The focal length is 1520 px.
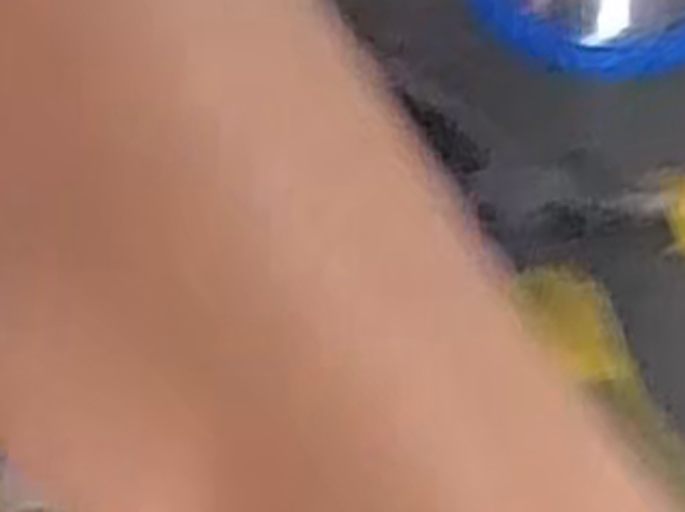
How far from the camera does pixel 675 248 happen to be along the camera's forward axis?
1.003ft

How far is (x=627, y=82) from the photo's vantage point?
1.146ft

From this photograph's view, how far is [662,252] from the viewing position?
0.306 metres

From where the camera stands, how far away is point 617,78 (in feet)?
1.151

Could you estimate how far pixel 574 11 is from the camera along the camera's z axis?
349 mm

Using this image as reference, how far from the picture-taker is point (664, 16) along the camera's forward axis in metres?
0.345
